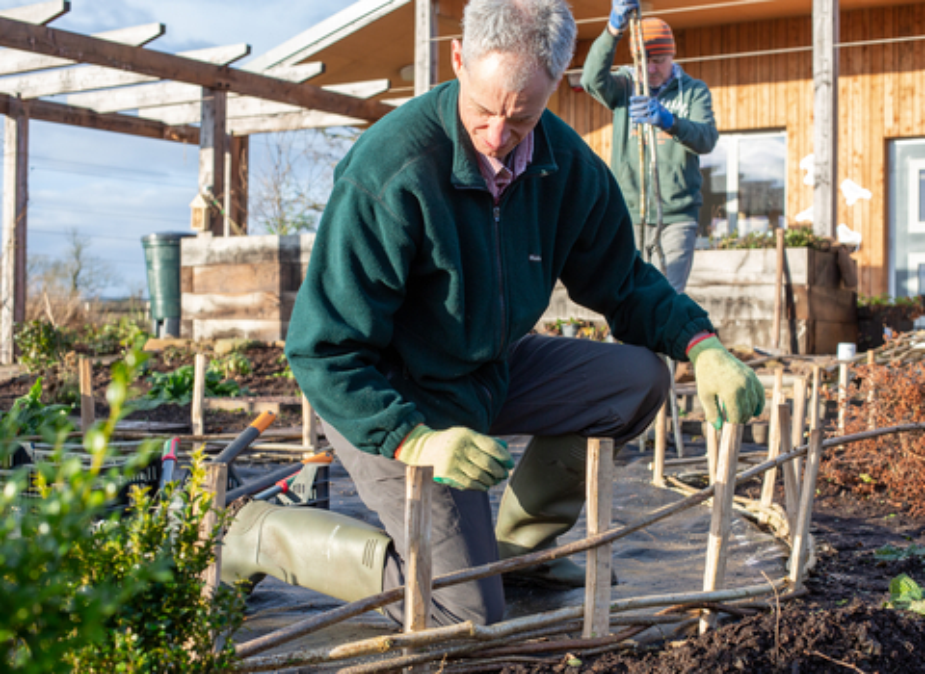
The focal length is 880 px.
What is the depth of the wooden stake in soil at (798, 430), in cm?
280.7
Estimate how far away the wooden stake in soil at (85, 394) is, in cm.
415.6
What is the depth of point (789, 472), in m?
2.350
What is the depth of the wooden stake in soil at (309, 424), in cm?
422.3
